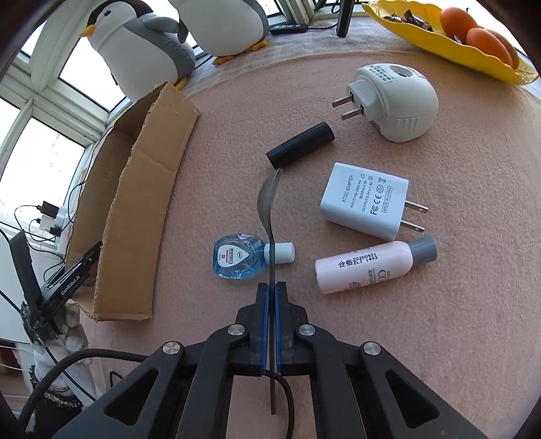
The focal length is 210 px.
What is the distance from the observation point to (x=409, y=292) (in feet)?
0.334

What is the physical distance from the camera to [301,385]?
11.1cm

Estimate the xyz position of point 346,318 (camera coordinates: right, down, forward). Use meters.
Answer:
(0.045, 0.050, 0.113)

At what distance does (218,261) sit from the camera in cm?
13.6

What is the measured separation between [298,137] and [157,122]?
14.1 cm

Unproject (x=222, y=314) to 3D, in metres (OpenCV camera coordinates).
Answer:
(-0.037, 0.060, 0.145)

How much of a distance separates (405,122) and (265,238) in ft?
0.416

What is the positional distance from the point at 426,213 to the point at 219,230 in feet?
0.504

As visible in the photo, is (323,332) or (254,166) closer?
(323,332)

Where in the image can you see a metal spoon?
(269, 199)

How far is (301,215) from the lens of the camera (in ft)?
0.463

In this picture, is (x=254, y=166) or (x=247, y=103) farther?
(x=247, y=103)

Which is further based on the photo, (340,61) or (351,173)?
(340,61)

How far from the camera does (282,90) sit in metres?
0.183

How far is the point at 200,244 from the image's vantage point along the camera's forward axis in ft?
0.554

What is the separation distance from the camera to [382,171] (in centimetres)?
12.6

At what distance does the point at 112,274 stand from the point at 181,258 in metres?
0.066

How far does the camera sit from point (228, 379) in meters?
0.061
